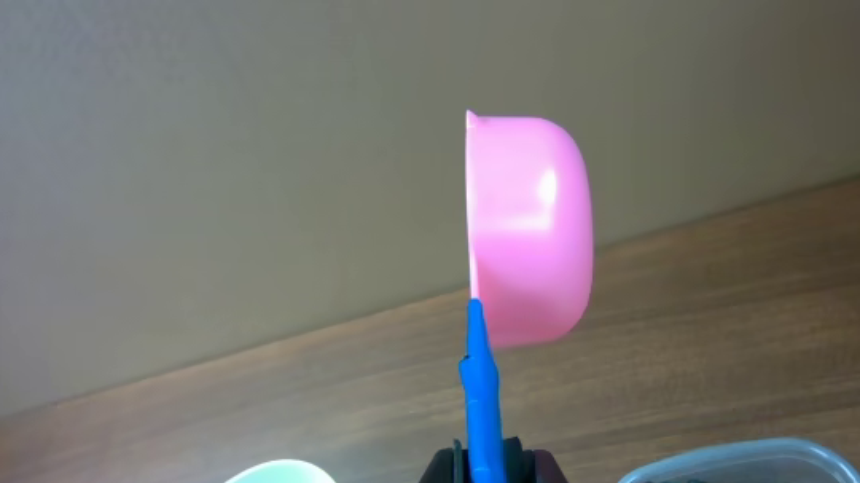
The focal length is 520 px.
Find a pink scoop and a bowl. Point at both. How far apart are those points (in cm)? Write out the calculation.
Pink scoop: at (526, 177), depth ≈ 12.9 cm
Bowl: at (774, 461), depth ≈ 33.7 cm
Offset in the image plane ≈ 22.5 cm
Depth offset = 33.7 − 12.9 = 20.8 cm
Total distance = √(offset in the image plane² + depth offset²) = √(22.5² + 20.8²) = 30.6 cm
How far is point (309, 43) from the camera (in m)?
0.42
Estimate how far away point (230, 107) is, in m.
0.46
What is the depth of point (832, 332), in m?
0.45
